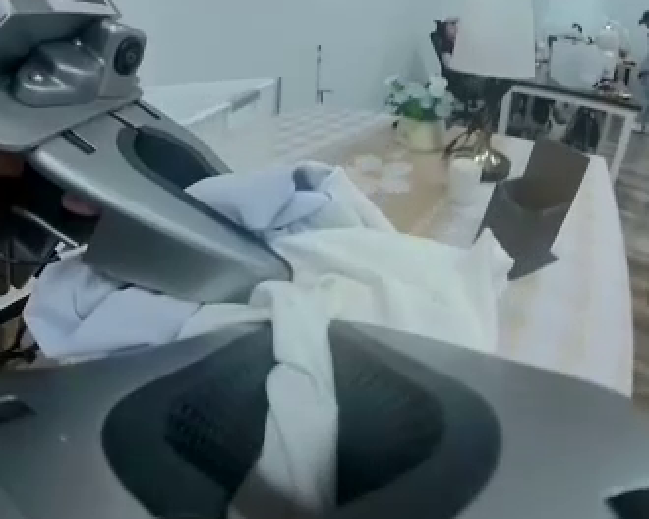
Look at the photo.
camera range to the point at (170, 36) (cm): 107.4
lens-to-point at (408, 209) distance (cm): 48.6
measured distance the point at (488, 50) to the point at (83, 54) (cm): 54.9
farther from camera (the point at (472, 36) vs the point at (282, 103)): point at (282, 103)
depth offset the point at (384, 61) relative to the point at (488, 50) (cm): 210.7
